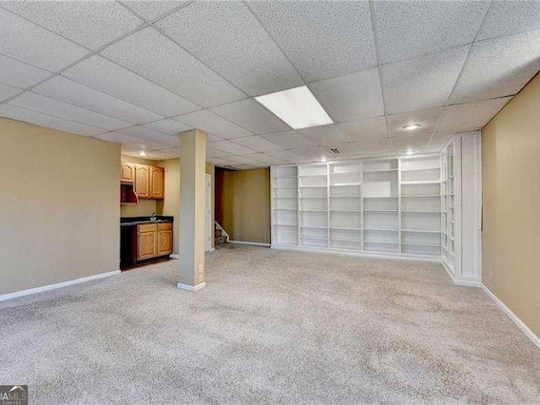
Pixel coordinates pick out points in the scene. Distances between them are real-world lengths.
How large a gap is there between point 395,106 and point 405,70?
0.83 metres

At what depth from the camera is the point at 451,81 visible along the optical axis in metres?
2.38

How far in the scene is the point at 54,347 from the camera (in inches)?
90.2

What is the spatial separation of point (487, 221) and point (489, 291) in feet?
3.21

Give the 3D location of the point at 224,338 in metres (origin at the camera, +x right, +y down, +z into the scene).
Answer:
(-0.43, 1.31, 2.43)

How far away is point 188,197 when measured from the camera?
12.8 ft

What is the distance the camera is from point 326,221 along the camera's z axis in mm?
7083

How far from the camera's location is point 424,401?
162 centimetres

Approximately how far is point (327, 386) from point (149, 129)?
3928 millimetres

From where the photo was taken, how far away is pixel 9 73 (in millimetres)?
2297

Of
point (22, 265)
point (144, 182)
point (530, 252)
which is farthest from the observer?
point (144, 182)

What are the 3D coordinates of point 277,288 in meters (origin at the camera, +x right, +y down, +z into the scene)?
(0.11, 1.33, 3.92)

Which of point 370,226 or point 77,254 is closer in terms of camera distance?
point 77,254

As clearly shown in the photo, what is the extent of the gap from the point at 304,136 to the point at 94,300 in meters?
3.94

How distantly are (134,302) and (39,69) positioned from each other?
8.92 feet

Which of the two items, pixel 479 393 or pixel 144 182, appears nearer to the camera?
pixel 479 393

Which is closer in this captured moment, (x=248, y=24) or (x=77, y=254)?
(x=248, y=24)

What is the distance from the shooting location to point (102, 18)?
1.63m

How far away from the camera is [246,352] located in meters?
2.20

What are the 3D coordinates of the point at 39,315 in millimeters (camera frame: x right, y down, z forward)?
(-2682, 1311, 2977)

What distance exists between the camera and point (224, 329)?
103 inches

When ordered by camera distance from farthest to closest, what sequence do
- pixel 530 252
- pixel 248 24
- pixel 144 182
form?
pixel 144 182, pixel 530 252, pixel 248 24

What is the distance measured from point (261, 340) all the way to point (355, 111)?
9.25ft
